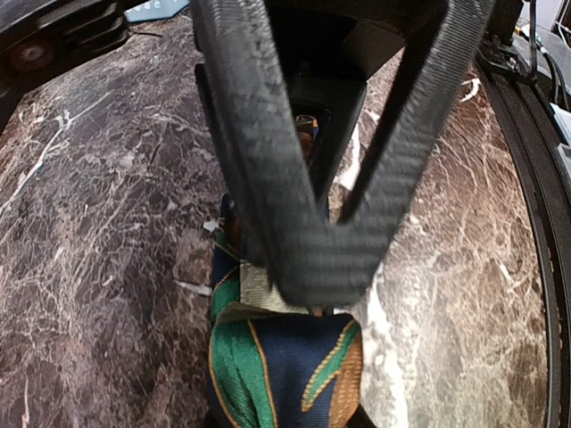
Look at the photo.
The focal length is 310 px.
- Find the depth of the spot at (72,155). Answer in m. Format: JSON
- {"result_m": 0.177}
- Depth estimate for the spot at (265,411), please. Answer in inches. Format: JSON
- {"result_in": 2.1}
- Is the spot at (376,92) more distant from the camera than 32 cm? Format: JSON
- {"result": false}
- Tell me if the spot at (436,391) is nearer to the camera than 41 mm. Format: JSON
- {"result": false}
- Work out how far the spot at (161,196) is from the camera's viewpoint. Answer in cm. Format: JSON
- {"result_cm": 15.4}
